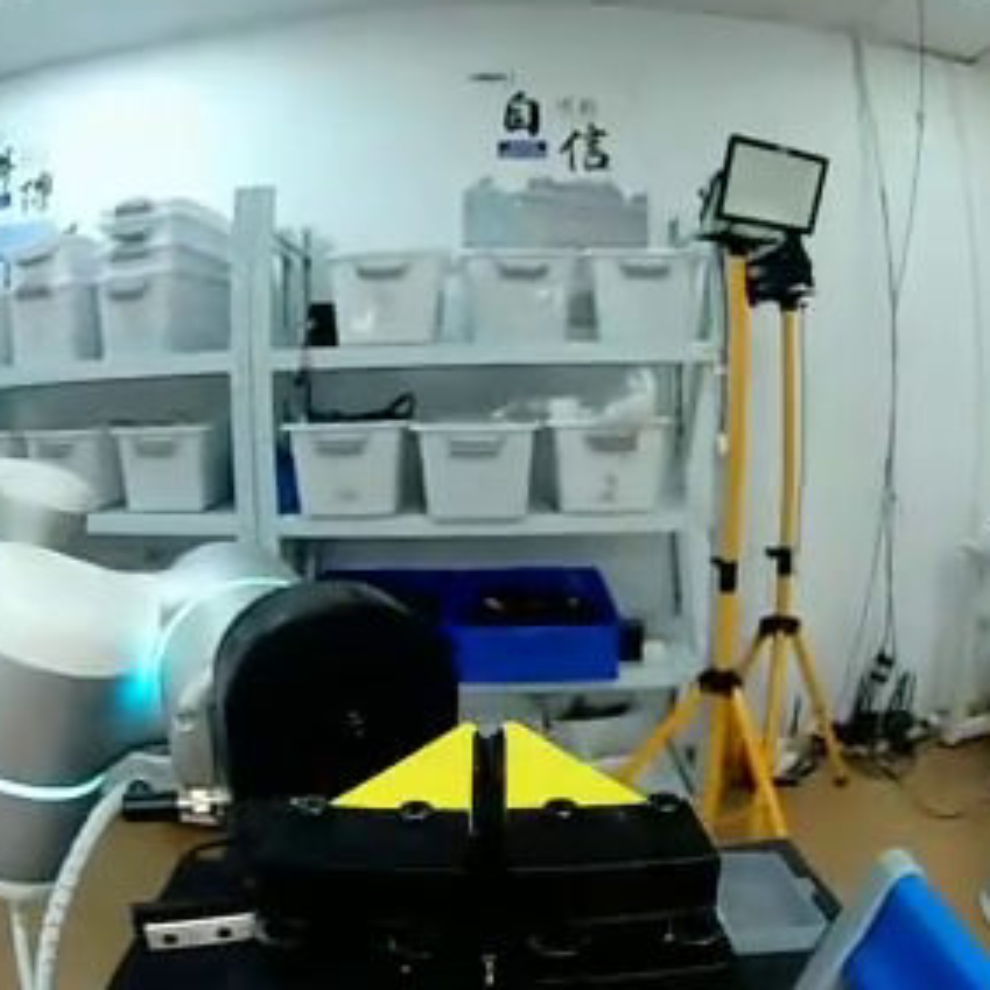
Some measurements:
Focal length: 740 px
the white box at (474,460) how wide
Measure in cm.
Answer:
Approximately 24.6 centimetres.
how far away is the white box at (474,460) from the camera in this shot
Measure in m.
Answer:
1.722 metres, roughly.
